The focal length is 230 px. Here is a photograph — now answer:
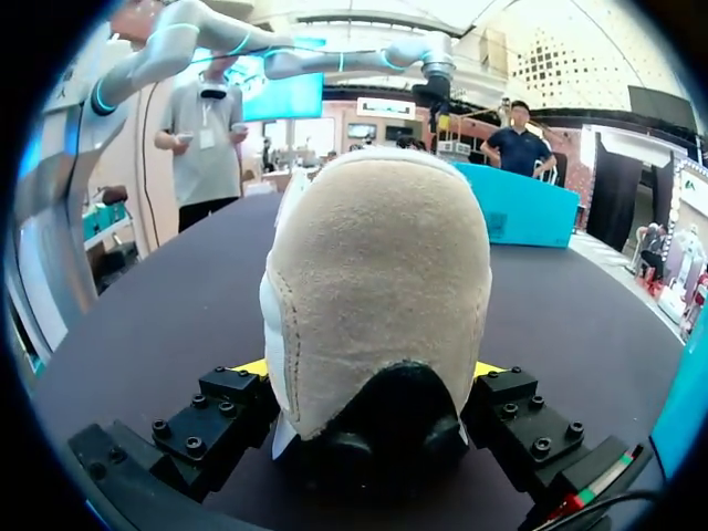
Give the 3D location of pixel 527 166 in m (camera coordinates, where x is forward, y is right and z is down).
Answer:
(1.560, 1.395, -0.936)

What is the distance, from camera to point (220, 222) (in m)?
0.48

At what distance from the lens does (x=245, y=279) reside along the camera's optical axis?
252 mm

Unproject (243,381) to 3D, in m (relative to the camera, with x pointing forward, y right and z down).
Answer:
(0.069, -0.045, 0.039)

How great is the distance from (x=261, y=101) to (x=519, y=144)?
2040 millimetres

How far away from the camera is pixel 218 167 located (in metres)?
0.86

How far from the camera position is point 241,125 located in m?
0.88

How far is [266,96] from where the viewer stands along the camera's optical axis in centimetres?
103.8

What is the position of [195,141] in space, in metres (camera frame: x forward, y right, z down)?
(0.730, -0.814, -0.613)

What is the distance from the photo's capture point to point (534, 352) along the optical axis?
0.16 metres

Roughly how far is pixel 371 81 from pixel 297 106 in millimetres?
5509

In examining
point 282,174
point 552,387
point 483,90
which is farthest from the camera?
point 483,90

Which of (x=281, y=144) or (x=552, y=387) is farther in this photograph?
(x=281, y=144)

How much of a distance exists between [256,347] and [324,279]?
0.14 m

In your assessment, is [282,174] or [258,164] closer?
[282,174]

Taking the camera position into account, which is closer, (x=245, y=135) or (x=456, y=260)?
(x=456, y=260)

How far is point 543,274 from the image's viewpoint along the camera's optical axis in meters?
0.29

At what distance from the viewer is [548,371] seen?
136 millimetres

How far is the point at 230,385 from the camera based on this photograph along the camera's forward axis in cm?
6.3

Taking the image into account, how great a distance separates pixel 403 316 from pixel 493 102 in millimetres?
7386

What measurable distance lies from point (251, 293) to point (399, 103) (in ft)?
22.64

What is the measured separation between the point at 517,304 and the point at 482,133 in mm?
6652

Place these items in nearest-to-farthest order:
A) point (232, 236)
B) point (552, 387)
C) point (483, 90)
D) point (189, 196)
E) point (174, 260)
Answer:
point (552, 387) < point (174, 260) < point (232, 236) < point (189, 196) < point (483, 90)
